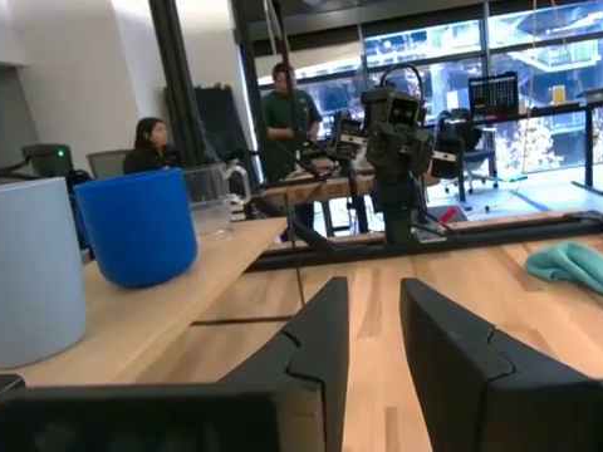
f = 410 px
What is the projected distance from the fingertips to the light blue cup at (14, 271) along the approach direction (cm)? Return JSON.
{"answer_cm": 10}
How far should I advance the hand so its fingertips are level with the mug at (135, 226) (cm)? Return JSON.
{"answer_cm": 20}
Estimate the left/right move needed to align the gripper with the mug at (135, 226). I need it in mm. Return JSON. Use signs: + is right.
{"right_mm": -176}
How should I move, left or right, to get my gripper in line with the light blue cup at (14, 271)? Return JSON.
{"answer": "left"}
